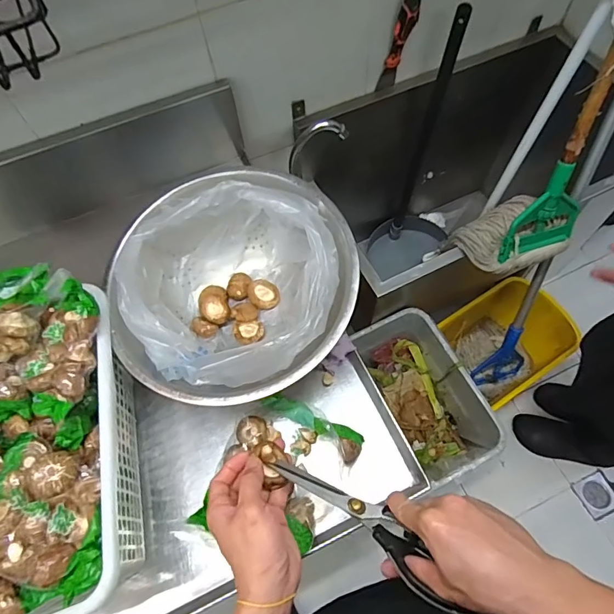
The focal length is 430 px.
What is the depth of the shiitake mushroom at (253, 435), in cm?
58.4
